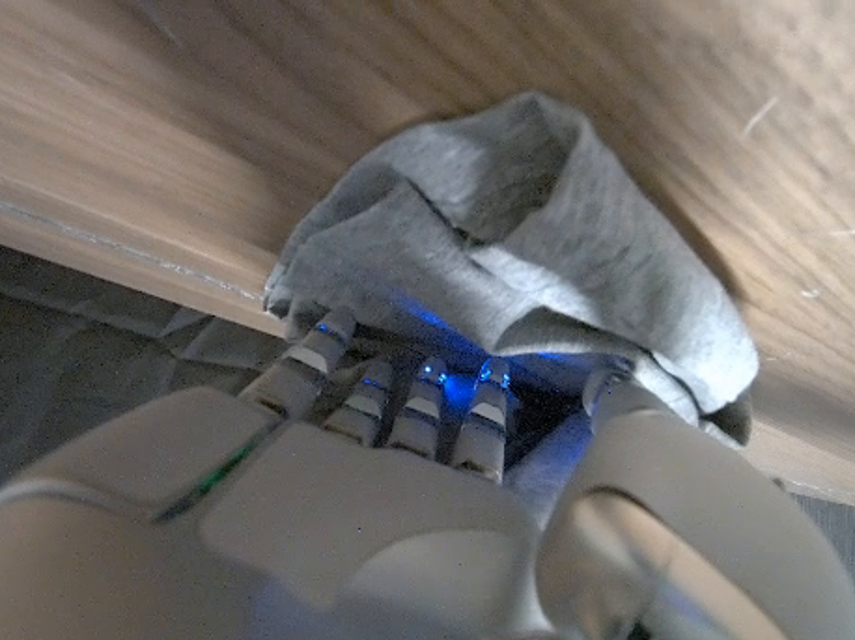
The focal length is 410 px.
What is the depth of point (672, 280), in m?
0.082
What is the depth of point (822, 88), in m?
0.058
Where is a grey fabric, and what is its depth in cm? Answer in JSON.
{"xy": [516, 232], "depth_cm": 7.7}
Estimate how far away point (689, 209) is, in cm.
8.6
